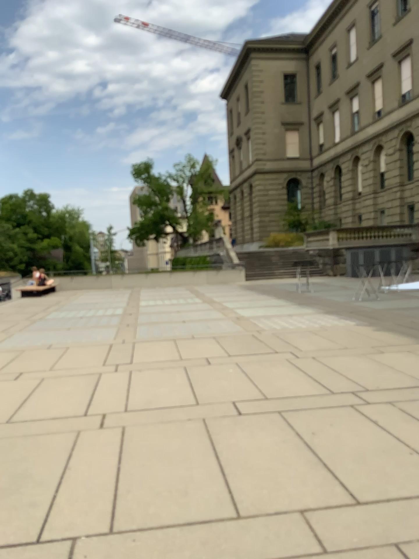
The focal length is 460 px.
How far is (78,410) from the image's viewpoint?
15.5ft

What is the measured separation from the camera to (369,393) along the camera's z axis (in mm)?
4742

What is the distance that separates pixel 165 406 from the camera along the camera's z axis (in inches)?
185

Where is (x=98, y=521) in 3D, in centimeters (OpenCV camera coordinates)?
(-66, 143, 272)

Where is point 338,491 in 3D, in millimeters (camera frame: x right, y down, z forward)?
(816, 1361, 2947)

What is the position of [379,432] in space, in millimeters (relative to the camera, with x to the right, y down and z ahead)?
(1395, 1272, 3805)

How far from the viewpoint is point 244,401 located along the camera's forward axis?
4688 millimetres

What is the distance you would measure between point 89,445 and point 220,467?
1.19m

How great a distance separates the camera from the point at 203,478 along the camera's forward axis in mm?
3182

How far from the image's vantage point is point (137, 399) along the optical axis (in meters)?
4.96

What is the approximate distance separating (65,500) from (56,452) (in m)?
0.82

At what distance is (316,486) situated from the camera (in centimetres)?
301

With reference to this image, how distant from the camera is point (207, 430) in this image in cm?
403

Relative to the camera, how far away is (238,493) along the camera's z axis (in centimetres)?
297
